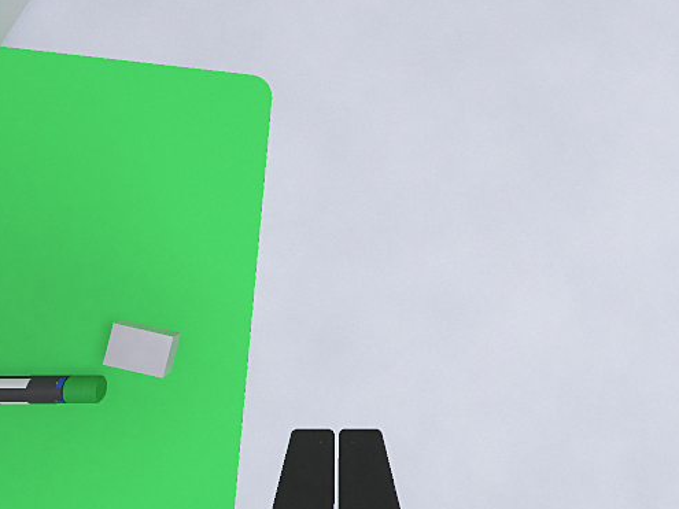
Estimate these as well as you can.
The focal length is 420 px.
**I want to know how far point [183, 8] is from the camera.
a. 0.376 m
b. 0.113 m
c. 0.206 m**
c. 0.206 m

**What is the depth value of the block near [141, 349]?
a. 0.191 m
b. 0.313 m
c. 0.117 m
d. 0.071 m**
a. 0.191 m

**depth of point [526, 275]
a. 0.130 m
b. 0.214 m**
b. 0.214 m

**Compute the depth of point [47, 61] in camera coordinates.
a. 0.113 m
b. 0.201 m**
b. 0.201 m

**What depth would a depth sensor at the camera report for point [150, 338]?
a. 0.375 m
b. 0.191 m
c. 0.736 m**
b. 0.191 m

